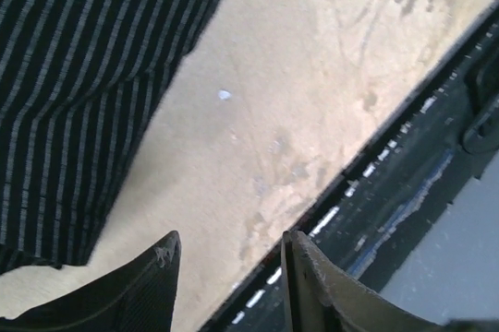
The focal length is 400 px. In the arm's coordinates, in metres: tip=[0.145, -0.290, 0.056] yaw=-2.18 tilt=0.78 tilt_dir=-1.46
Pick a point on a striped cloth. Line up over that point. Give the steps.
Striped cloth: pixel (27, 41)
Going straight down, the gripper lands at: (178, 196)
Gap right in the image ≈ -0.054 m
Gap up in the image ≈ 0.071 m
Image right, in the arm's axes = (cos(yaw), sin(yaw)) = (cos(-2.18), sin(-2.18)) = (-0.572, -0.820)
Image up, in the arm's axes = (-sin(yaw), cos(yaw)) = (0.820, -0.572)
Move = gap right × image right + gap up × image up = -0.054 × (-0.572, -0.820) + 0.071 × (0.820, -0.572) = (0.089, 0.004) m
Target = tip + move = (0.145, -0.290) + (0.089, 0.004) = (0.234, -0.286) m
Distance to move = √(0.089² + 0.004²) = 0.089 m
Lined up already (within 0.02 m)? 0.089 ≥ 0.02, so no
